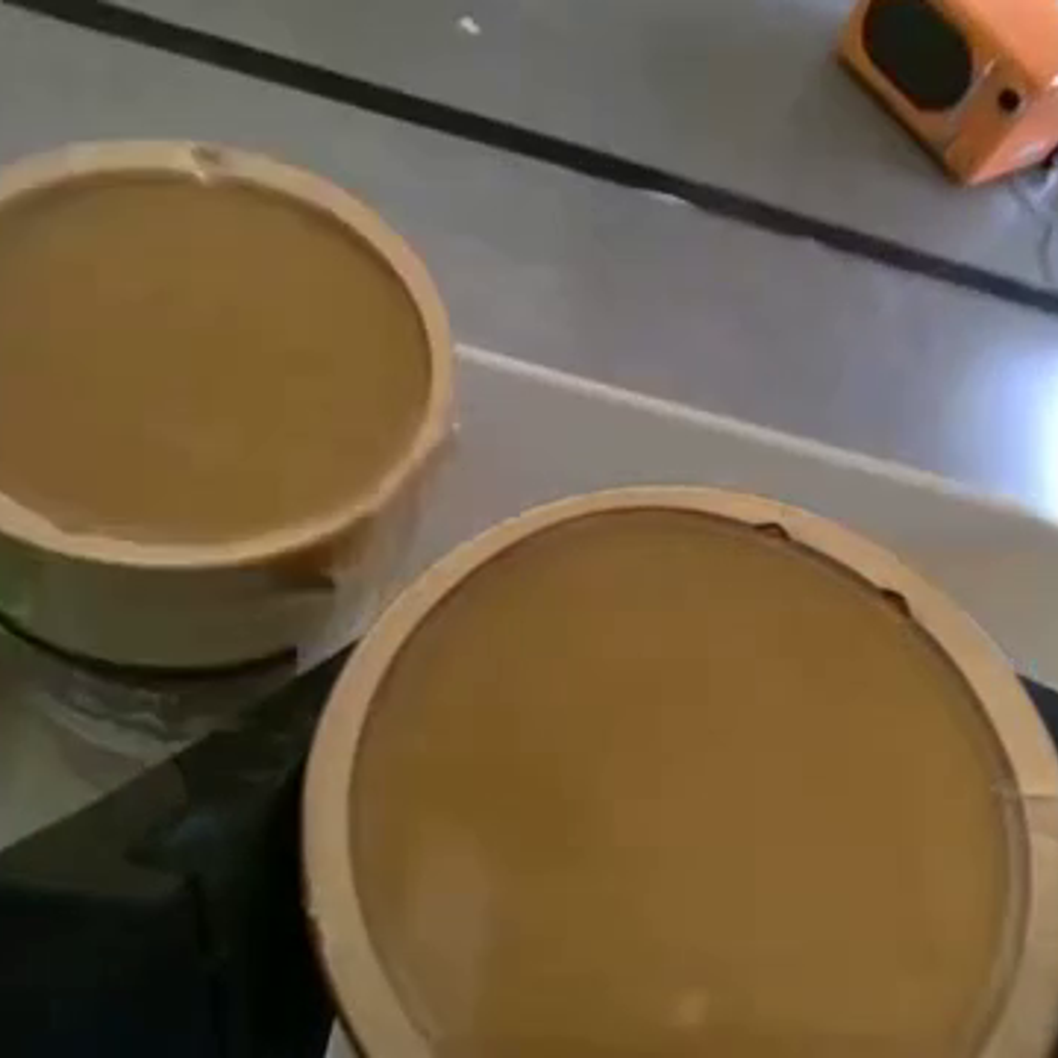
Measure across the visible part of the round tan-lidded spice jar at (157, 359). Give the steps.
Physical span: about 6.6 cm
Opposite edges: (157, 142), (157, 668)
Span in pixels = 668 - 142 = 526 px
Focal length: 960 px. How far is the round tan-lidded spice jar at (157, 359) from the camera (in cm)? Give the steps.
Distance = focal length * physical span / span in pixels = 960 * 6.6 / 526 = 12.0 cm
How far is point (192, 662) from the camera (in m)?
0.12
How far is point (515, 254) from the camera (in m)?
1.48
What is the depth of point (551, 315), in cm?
143.8
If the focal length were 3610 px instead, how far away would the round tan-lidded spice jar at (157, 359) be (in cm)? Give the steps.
Distance = focal length * physical span / span in pixels = 3610 * 6.6 / 526 = 45.3 cm
